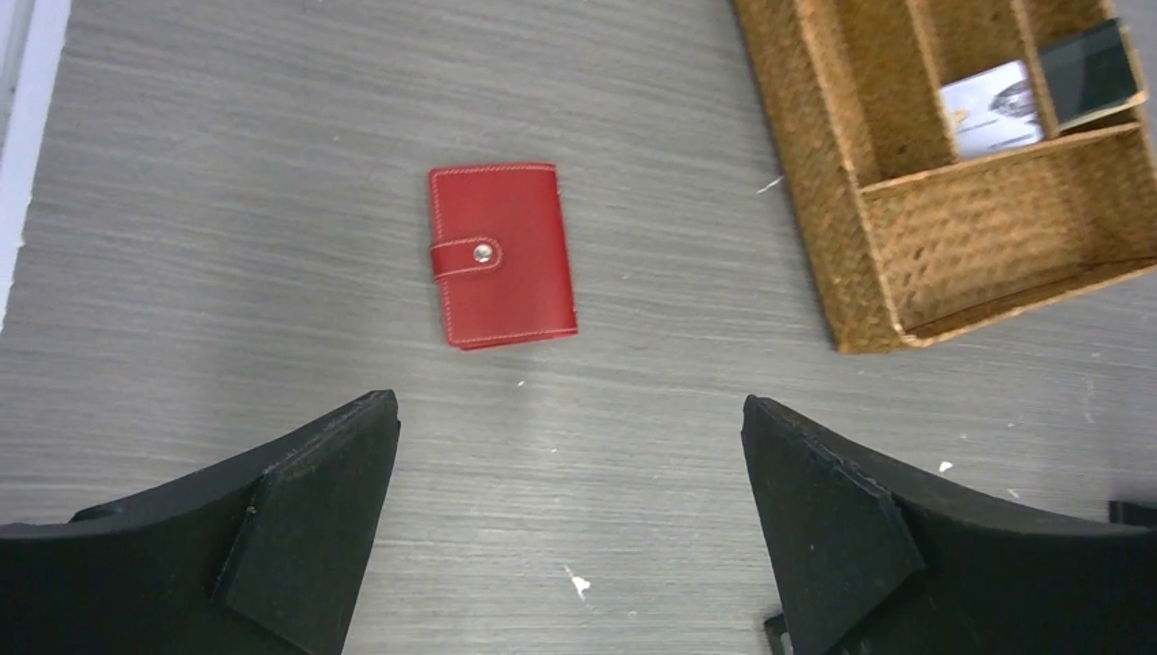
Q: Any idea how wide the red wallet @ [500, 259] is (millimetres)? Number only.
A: 77
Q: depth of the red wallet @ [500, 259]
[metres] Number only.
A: 0.34
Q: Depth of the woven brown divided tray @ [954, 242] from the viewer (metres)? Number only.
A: 0.44
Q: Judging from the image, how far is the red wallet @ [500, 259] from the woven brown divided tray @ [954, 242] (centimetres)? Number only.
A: 35
